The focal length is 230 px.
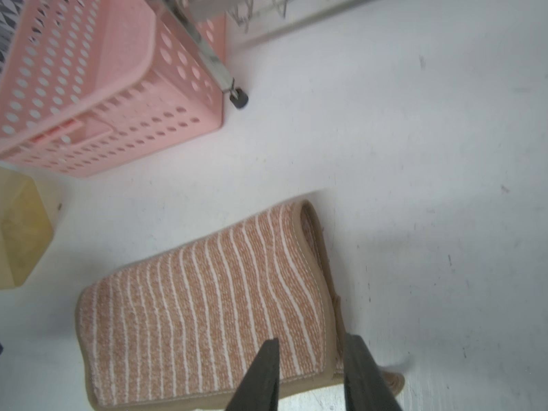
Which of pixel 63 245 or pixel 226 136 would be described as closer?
pixel 226 136

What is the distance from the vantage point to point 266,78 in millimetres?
221

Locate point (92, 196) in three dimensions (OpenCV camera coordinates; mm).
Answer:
(-215, -9, 285)

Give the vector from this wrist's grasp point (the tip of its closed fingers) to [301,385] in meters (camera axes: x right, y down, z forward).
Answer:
(0.011, 0.048, 0.042)

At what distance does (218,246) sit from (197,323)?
0.056m

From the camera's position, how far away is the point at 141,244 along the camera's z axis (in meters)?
0.233

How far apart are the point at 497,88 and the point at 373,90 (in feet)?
0.250

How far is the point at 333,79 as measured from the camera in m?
0.193

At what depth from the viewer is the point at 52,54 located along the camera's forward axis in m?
0.318

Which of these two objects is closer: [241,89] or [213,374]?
[213,374]

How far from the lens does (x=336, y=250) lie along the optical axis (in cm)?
15.9

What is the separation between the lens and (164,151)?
0.254 meters

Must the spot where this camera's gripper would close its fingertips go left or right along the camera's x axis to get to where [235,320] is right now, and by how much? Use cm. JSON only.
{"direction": "left", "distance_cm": 3.3}

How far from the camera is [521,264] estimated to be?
0.388ft

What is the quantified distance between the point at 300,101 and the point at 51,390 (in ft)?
1.169

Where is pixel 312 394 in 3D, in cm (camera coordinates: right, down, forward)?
(2.5, 11.1, 14.1)

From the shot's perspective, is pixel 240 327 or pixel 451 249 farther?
pixel 240 327

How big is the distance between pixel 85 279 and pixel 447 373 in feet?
1.065

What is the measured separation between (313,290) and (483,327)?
0.093 m

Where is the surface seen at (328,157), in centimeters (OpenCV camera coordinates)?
(4.3, -3.5, 17.8)

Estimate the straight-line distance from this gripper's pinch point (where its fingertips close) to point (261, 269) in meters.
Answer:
0.074

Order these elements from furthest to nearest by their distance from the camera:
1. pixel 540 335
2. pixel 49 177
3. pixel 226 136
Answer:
pixel 49 177 → pixel 226 136 → pixel 540 335

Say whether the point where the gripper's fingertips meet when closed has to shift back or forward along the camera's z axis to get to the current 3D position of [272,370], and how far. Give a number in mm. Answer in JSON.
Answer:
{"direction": "back", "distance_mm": 18}

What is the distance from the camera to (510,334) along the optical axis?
113 millimetres

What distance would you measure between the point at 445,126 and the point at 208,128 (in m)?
0.195

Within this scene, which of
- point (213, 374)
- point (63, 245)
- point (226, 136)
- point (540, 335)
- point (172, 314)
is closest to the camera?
point (540, 335)

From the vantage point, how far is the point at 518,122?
0.135 metres
